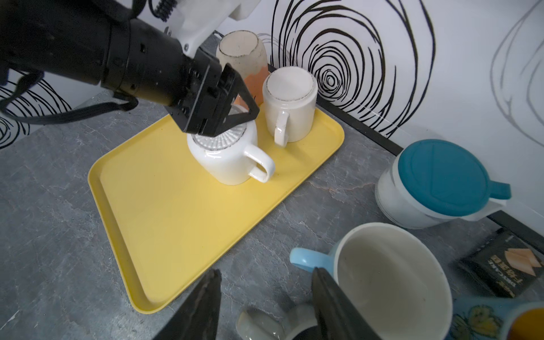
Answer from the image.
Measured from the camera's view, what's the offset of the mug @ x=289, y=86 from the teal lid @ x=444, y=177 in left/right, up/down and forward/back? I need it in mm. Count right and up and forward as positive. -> (-153, +120, +76)
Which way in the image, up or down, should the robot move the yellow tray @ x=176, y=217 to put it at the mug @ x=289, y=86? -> up
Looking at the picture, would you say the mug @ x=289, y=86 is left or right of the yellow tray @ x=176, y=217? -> right
